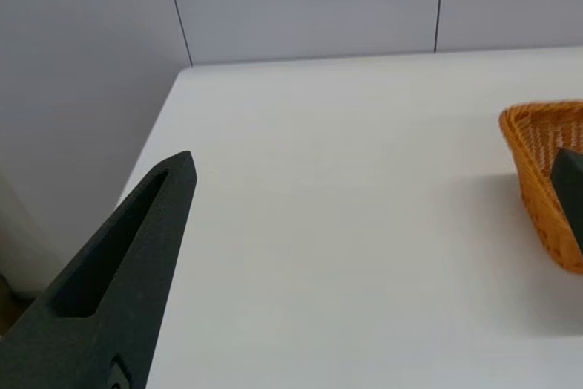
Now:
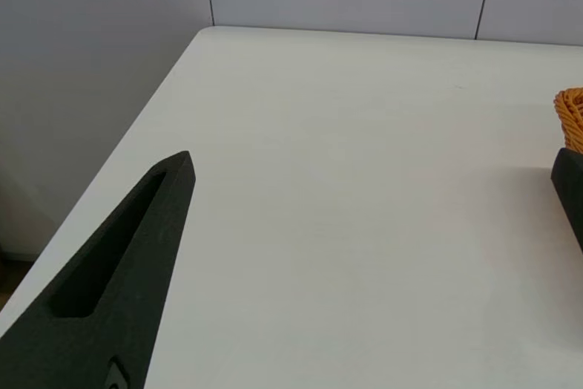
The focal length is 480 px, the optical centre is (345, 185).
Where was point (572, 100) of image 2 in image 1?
[514, 118]
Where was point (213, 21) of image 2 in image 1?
[191, 61]
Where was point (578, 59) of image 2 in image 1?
[529, 60]
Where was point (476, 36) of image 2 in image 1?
[435, 49]
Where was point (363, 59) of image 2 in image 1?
[332, 84]
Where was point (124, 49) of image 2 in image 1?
[110, 94]
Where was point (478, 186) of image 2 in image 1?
[442, 199]
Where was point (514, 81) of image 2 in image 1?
[471, 91]
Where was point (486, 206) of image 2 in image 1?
[450, 217]
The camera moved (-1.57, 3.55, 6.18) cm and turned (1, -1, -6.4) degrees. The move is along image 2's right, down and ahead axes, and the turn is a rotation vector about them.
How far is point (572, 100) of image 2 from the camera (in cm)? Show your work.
Match in image 1: (514, 118)
Lens distortion: small
Corrected for the turn = (514, 118) rotated by (-1, 1, 6.4) degrees = (529, 146)
Parallax in y = 146 − 100 = 46 px
Pixels from centre = 146 − 185 = -39 px
Depth = (focal length × move down − pixels from centre × move ahead) / parallax = (480 × 3.55 − (-39) × 6.18) / 46 = (1704 − (-241.02)) / 46 = 1945.02 / 46 = 42.3 cm
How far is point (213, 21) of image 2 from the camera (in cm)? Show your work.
Match in image 1: (191, 61)
Lens distortion: small
Corrected for the turn = (191, 61) rotated by (-1, 1, 6.4) degrees = (215, 55)
Parallax in y = 55 − 21 = 34 px
Pixels from centre = 55 − 185 = -130 px
Depth = (focal length × move down − pixels from centre × move ahead) / parallax = (480 × 3.55 − (-130) × 6.18) / 34 = (1704 − (-803.4)) / 34 = 2507.4 / 34 = 73.7 cm
